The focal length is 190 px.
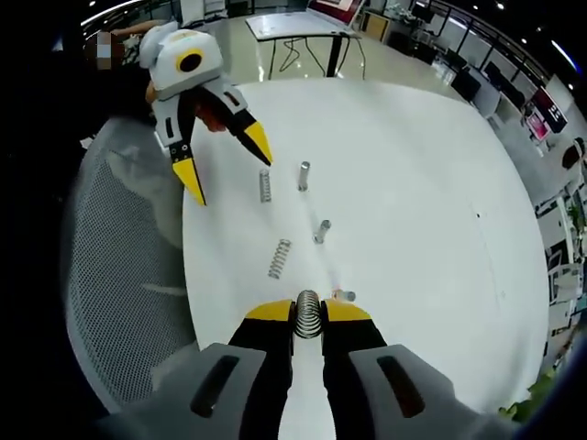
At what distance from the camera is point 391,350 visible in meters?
0.052

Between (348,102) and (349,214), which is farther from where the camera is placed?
(348,102)

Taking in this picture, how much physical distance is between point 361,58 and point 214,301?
308.6 centimetres

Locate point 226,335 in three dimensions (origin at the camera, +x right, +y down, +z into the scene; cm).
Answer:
(-9.9, 15.6, 20.9)

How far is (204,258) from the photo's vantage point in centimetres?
24.9

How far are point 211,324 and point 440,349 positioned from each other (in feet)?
1.197

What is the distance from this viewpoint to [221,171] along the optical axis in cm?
30.8

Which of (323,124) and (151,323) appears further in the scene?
(323,124)

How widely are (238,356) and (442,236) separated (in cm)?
36.5

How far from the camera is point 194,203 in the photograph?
28.1 centimetres

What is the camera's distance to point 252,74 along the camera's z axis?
155.0 cm

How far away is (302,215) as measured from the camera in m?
0.284

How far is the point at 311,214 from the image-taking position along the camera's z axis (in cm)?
28.5

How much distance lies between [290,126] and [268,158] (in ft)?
0.667

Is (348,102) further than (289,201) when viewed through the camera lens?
Yes

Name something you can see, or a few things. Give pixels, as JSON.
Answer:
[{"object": "mesh chair", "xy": [120, 276]}]

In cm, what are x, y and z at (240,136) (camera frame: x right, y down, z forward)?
(-6.5, -8.9, 19.0)

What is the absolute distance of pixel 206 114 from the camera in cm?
19.6
